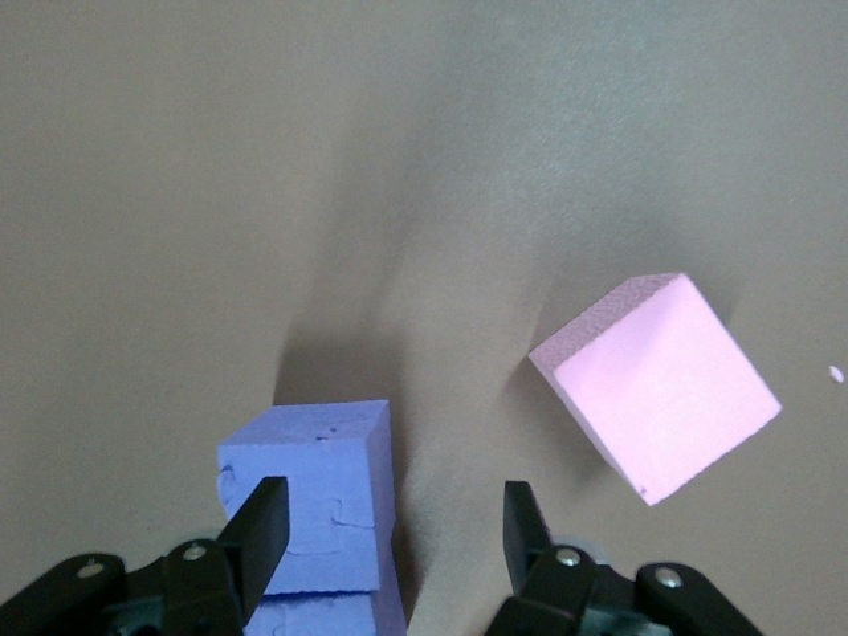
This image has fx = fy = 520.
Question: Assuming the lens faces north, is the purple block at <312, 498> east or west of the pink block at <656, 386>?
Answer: West.

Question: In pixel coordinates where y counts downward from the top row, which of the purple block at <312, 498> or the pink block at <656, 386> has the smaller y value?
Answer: The pink block.

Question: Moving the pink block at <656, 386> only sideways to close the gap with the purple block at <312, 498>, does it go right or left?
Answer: Left.

